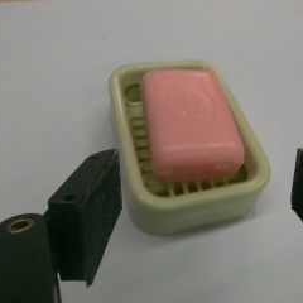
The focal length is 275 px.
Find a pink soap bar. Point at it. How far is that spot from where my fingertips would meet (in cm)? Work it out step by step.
Where the fingertips would meet: pixel (201, 169), depth ≈ 11.4 cm
Pink soap bar: pixel (192, 124), depth ≈ 16.0 cm
Forward = object depth − fingertip depth = 16.0 − 11.4 = 4.6 cm
Right of the fingertips ≈ -0.1 cm
Down from the fingertips ≈ -2.3 cm
Distance = √(forward² + right² + down²) = √(4.6² + (-0.1)² + (-2.3)²) = 5.1 cm
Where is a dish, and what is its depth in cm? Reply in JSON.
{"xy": [191, 212], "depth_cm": 15.0}
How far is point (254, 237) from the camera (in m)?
0.167
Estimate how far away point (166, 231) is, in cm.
16.0
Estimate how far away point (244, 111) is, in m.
0.233
